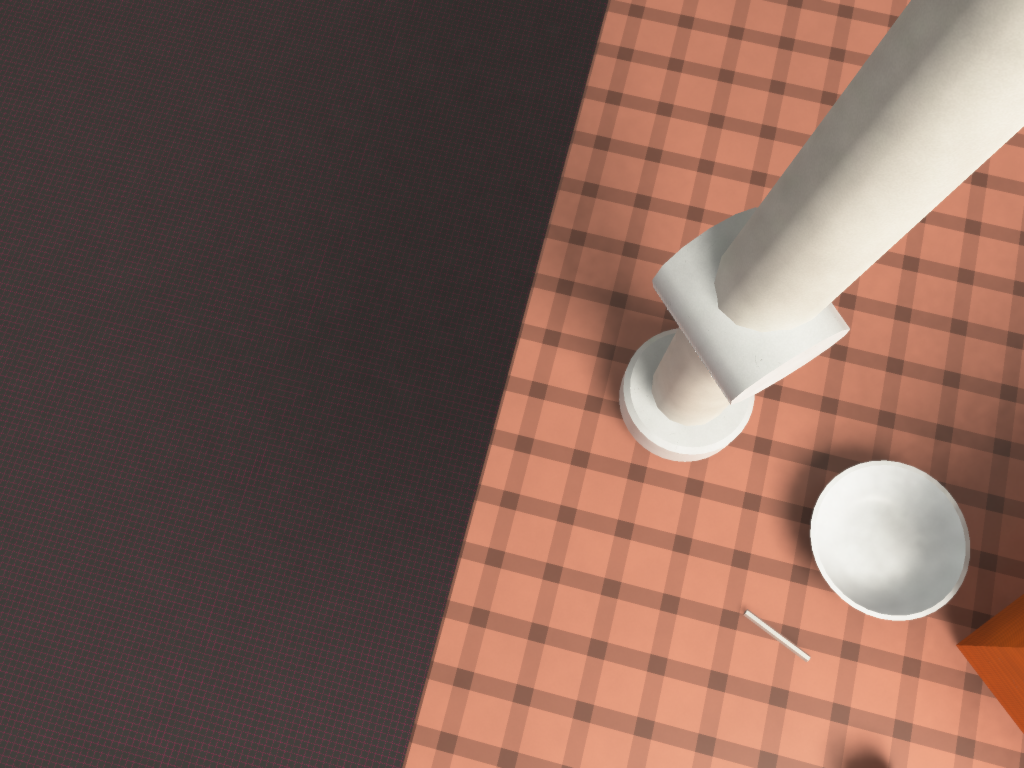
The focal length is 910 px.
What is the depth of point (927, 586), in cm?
59.3
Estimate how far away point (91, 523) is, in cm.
151.9
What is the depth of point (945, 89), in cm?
26.3
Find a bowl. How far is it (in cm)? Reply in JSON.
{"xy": [890, 540], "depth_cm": 61.1}
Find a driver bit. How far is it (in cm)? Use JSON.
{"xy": [777, 635], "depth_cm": 59.5}
